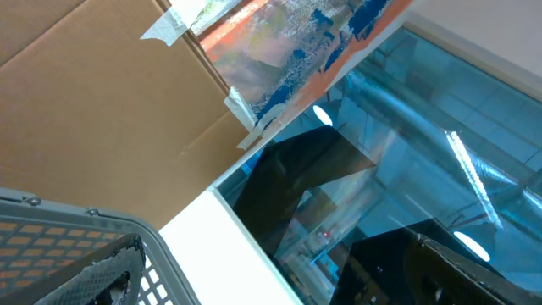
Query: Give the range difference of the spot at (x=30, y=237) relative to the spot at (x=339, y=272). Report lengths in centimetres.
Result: About -36.6 centimeters
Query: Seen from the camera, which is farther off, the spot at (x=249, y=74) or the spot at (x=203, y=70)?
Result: The spot at (x=249, y=74)
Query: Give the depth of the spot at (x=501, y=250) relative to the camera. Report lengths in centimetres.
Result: About 231.2 centimeters
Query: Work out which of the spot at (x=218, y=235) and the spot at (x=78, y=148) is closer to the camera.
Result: The spot at (x=78, y=148)
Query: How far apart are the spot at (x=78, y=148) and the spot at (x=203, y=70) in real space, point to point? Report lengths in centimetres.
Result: About 28.2 centimeters
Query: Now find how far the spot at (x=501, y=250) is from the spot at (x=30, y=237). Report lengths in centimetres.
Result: About 307.5 centimeters
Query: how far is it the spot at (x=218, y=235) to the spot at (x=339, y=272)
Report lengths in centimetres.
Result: About 37.2 centimeters
